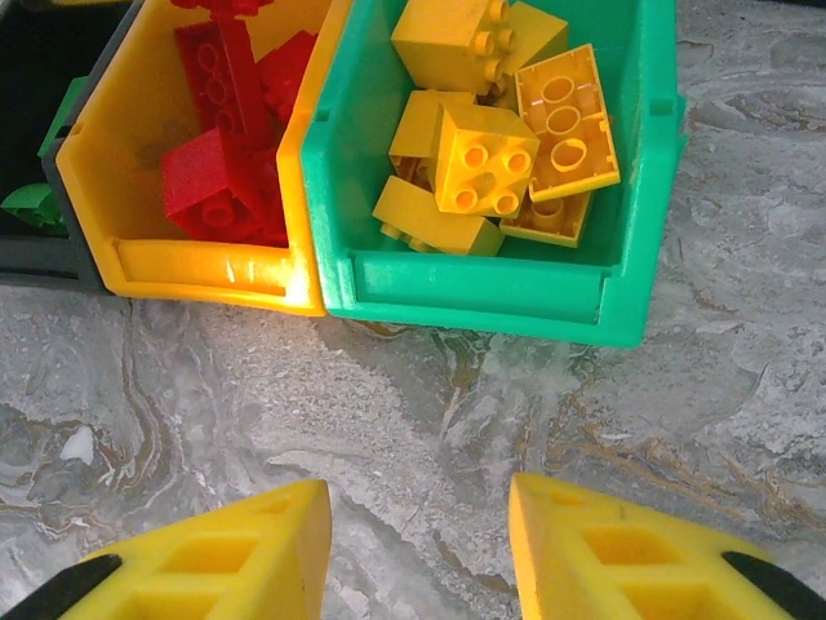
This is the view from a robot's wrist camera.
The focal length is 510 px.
### offset fingertips→the green lego near x=26, y=203, gripper frame, all three axes
23 centimeters left, then 0 centimeters up, then 22 centimeters forward.

### Q: lateral offset of the black container near x=39, y=252 from the end effector's fingertips.
19 centimeters left.

### What is the green container near x=478, y=291's position relative to the fingertips, in the tool frame?
2 centimeters right, then 0 centimeters up, then 10 centimeters forward.

### What's the approach-axis offset to the black container near x=39, y=252 from the fingertips?
18 centimeters.

